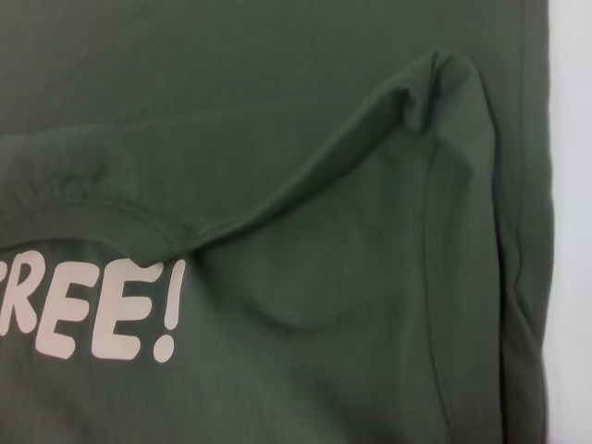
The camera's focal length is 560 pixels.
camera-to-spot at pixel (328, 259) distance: 10 inches
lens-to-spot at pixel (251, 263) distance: 11 inches
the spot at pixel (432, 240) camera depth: 9 inches
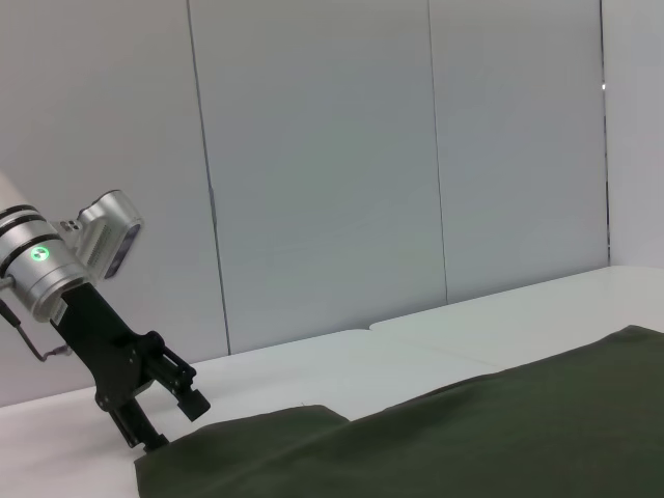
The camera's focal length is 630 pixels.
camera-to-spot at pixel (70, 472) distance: 21 inches
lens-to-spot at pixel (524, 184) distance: 44 inches
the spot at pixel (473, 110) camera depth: 41 inches
